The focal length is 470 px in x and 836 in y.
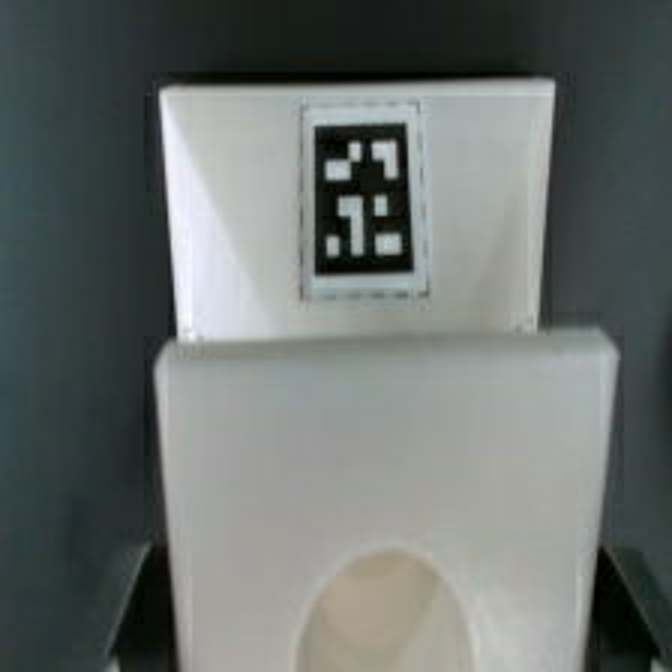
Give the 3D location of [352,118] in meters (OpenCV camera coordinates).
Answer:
(0.002, -0.022, 0.086)

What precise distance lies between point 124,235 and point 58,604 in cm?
6.6

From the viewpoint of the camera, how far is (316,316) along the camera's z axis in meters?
0.085

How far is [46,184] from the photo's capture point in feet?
0.380

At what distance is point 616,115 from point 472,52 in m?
0.037

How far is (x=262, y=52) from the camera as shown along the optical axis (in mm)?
112

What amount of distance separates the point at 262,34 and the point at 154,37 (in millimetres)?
25

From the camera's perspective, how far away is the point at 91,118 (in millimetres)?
113

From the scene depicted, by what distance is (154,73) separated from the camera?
0.112 meters

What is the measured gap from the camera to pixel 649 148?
0.387 feet

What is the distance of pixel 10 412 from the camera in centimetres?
12.5

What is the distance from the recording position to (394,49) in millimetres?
113

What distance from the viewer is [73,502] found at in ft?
0.427

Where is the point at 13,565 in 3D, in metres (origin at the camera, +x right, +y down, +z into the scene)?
(-0.092, 0.037, 0.133)

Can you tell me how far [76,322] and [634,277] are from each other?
0.144 m

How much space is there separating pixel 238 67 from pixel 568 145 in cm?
8.1

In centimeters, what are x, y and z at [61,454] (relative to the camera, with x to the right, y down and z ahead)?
(-7.5, 1.9, 12.7)
